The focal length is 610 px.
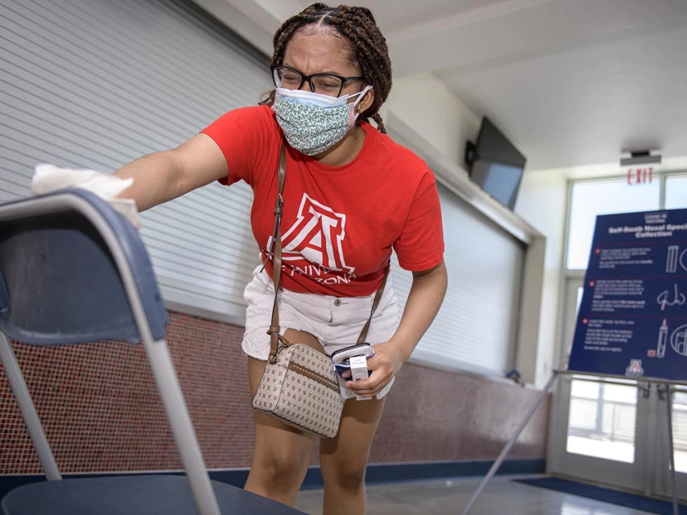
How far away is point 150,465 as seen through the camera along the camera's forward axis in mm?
2729

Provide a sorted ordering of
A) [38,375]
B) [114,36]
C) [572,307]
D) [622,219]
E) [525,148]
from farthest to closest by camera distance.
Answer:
[572,307] → [525,148] → [622,219] → [114,36] → [38,375]

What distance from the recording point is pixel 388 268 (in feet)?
5.13

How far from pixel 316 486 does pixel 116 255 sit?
327cm

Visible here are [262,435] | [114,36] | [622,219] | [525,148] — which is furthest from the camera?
[525,148]

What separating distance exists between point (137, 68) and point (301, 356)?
7.00ft

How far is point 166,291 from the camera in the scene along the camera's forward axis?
289 cm

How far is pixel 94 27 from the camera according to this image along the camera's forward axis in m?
2.67

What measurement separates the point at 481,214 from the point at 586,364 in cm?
276

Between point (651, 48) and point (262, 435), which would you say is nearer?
point (262, 435)

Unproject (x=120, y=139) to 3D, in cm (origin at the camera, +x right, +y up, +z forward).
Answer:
(-101, 53, 278)

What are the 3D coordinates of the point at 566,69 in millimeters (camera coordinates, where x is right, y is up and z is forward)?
(1534, 1294, 4203)

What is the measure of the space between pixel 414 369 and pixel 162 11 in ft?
9.43

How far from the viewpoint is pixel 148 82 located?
114 inches

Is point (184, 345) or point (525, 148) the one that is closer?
point (184, 345)

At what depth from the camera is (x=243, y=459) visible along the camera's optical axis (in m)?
3.17

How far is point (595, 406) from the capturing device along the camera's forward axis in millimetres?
6274

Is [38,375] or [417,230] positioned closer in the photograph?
[417,230]

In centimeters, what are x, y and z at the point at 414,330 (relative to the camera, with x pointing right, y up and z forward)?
(16, -16, 133)

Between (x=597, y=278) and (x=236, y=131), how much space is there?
3.06 metres

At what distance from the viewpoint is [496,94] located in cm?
475

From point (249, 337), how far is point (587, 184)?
6492mm

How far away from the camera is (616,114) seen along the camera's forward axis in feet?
15.9
